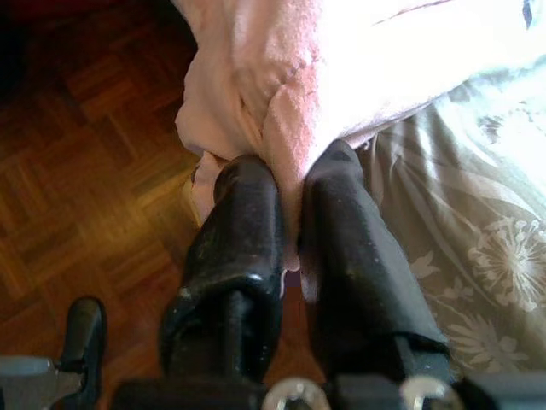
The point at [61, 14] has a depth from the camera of 34 in.
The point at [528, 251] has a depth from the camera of 13 in.
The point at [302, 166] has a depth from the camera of 3 in.
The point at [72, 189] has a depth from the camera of 29 in.
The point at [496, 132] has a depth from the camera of 13 in.
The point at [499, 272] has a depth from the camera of 13 in.
